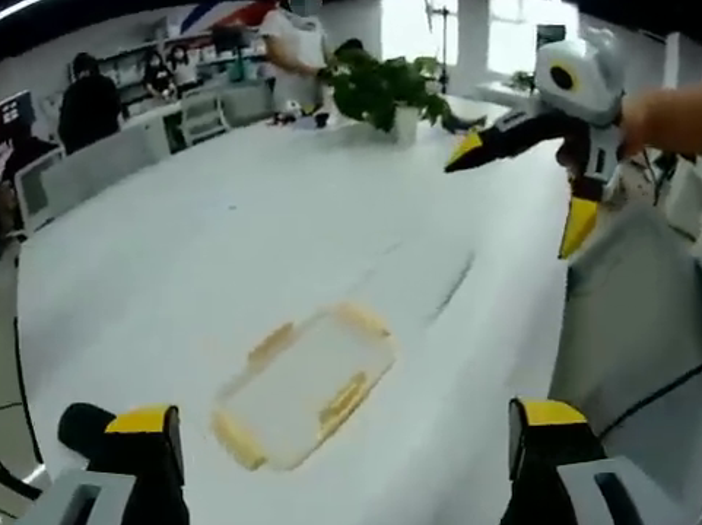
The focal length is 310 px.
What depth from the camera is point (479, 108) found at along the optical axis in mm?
1460

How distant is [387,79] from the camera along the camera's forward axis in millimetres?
750

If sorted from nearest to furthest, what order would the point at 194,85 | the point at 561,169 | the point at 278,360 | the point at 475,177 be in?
the point at 278,360, the point at 475,177, the point at 561,169, the point at 194,85

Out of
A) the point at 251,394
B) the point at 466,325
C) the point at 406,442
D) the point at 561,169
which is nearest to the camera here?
the point at 406,442

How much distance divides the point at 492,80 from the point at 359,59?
495.8 cm

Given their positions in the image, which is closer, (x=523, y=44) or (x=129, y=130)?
(x=129, y=130)

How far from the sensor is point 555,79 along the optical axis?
0.183 meters

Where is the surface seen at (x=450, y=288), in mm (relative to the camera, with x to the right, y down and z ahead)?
(130, 33, 392)

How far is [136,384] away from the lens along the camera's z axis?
273 mm

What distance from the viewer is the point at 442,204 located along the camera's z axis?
568 mm

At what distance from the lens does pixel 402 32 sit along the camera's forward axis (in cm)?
454.2

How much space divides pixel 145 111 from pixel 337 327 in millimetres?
4667

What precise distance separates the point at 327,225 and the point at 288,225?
6.8cm

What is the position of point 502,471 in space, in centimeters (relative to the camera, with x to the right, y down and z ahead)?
(13.6, 18.6, 20.4)

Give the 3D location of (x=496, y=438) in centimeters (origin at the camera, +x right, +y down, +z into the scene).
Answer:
(13.7, 16.3, 23.2)

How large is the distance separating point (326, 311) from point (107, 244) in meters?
0.506

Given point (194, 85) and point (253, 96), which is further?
point (194, 85)

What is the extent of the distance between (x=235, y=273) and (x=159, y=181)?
0.551 m

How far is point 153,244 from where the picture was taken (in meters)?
0.489

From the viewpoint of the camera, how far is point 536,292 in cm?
37.8

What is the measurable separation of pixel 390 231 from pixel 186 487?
0.448m

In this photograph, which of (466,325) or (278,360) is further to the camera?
(466,325)

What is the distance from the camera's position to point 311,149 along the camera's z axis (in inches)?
33.18
